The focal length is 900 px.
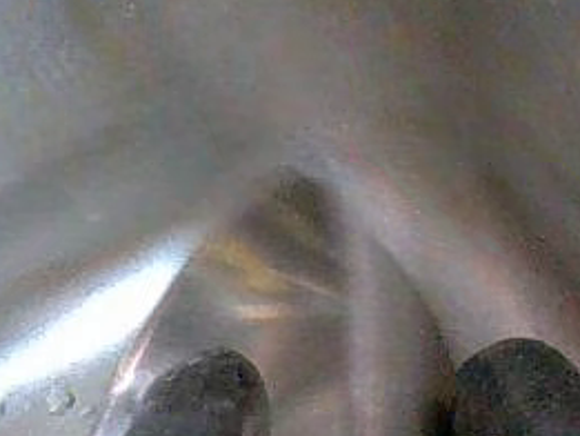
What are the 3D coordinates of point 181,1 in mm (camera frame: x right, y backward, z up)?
(-30, -257, 60)

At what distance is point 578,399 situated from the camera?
0.256ft

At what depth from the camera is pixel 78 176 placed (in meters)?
0.29

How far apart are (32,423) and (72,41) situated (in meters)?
0.13

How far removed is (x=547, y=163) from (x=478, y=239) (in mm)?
51

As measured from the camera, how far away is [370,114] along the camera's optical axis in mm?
262

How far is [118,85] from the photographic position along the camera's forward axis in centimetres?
27.2

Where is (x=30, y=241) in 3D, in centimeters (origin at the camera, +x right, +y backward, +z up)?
(-8.6, -29.7, -0.8)

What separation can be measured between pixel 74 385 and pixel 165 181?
0.08 m

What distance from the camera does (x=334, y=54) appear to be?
0.26m

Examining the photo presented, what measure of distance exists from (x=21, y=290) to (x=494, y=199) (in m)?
0.17

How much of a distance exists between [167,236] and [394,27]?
11.3 centimetres

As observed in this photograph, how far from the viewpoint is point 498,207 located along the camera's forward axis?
229 millimetres

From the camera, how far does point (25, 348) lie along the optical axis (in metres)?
0.31

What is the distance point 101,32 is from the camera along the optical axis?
26.1cm

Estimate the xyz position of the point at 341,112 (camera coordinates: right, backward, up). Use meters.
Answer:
(0.015, -0.269, 0.030)

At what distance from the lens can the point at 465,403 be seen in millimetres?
84
